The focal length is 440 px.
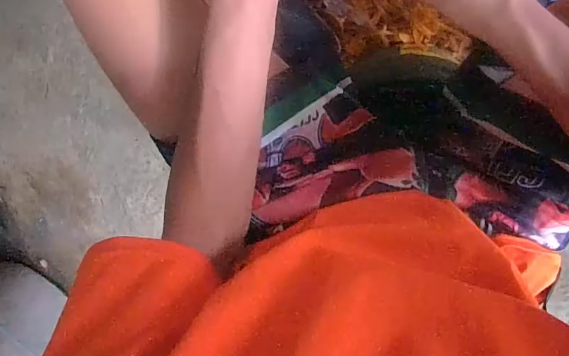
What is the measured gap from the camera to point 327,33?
729 millimetres

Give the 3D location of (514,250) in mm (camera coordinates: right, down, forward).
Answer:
(207, 73, 355)

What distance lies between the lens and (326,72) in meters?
0.757

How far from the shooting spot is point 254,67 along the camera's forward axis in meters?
0.348

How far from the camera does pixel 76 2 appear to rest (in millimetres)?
337

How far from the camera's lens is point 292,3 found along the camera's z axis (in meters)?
0.723

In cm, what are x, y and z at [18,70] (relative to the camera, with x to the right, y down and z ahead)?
(-69.1, -24.8, 94.7)

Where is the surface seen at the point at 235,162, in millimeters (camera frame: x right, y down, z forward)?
(-41, -13, 366)

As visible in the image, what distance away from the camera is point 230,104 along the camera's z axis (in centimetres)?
34.5

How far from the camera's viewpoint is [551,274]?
0.382 metres

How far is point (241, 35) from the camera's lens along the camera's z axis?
0.329 meters

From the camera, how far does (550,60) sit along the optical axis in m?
0.262
